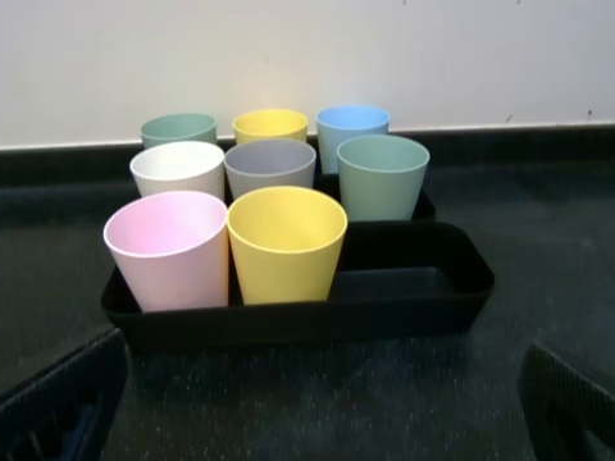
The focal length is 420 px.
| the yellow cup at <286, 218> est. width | 2.7 inches |
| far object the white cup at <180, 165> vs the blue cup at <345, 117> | the blue cup |
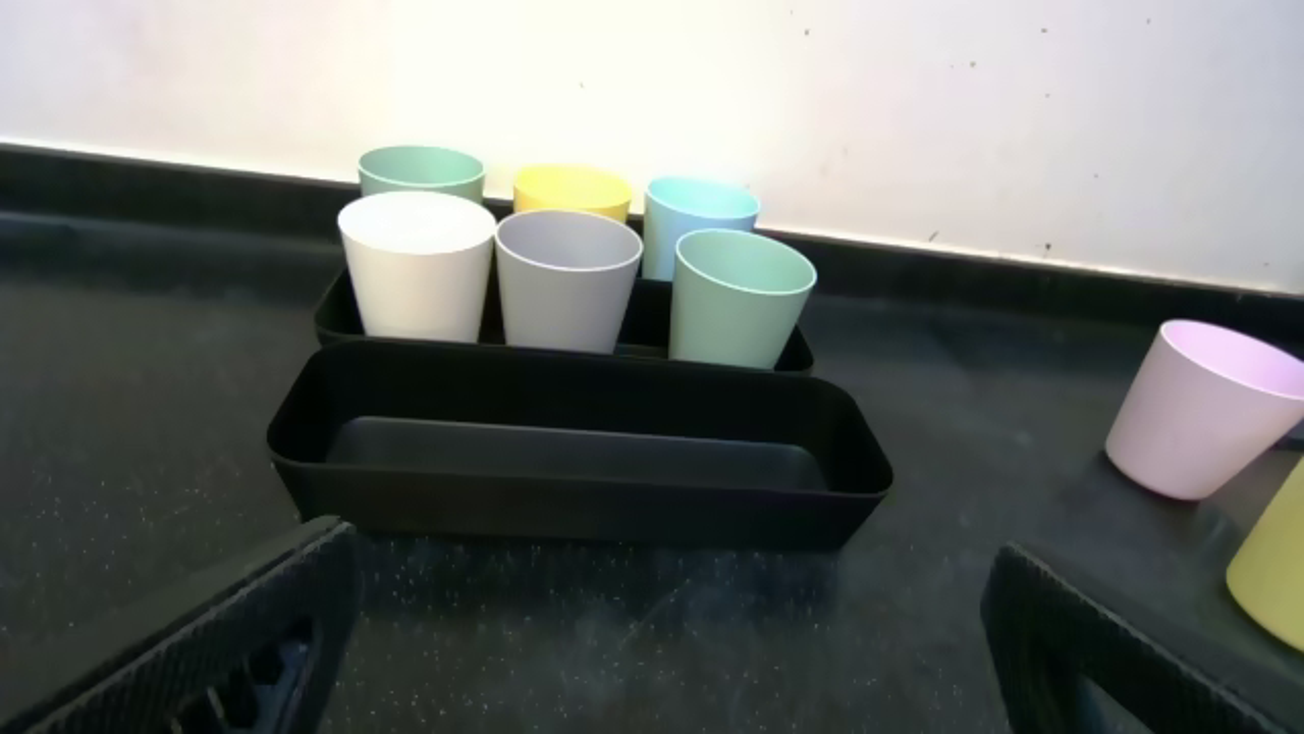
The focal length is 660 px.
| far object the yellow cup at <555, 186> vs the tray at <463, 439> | the yellow cup |
